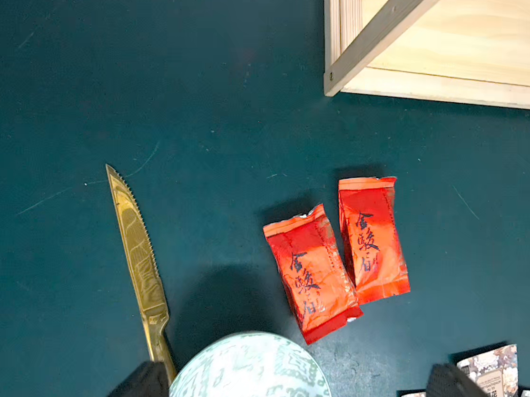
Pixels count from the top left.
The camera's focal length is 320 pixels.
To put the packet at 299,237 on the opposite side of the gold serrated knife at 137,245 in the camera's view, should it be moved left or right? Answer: left
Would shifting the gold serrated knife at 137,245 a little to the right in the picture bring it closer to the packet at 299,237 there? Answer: yes
